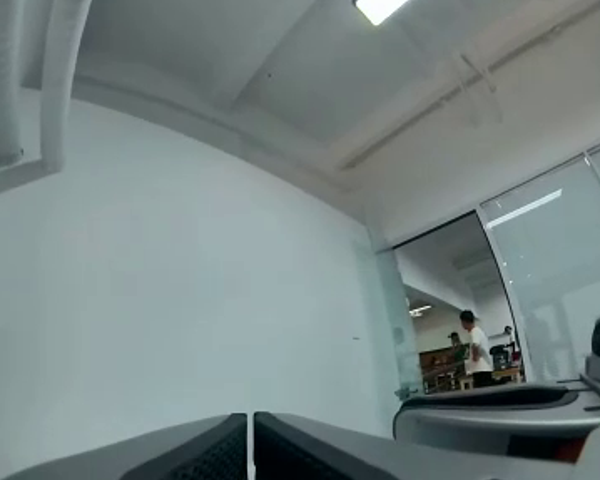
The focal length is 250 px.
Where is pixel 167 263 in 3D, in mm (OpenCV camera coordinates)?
(-502, 76, 880)

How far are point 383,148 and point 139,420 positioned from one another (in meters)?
3.058

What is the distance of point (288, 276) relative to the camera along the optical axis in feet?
4.390

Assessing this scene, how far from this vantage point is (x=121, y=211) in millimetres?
824

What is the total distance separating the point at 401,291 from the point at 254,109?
2027 mm

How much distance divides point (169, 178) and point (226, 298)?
606mm

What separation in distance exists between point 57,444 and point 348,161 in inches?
120.83

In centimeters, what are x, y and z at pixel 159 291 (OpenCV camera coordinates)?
(-50.5, 17.4, 80.5)

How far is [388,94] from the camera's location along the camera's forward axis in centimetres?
231.6

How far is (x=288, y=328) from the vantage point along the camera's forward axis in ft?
3.893

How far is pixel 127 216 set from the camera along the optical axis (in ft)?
2.743

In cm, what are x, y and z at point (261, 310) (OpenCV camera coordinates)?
(-17.2, 31.9, 111.2)

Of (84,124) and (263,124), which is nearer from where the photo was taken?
(84,124)

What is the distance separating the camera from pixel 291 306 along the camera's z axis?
1263 millimetres

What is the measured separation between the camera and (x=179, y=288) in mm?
871

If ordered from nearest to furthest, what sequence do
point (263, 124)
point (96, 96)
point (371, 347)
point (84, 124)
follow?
point (84, 124) < point (96, 96) < point (371, 347) < point (263, 124)

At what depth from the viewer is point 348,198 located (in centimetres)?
270.5

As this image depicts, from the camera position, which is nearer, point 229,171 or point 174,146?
point 174,146

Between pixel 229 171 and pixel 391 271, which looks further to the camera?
pixel 391 271

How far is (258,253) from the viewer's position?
4.097 feet

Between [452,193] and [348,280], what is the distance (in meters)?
1.338

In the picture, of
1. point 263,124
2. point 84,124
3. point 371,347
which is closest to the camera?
point 84,124

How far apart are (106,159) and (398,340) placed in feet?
7.339
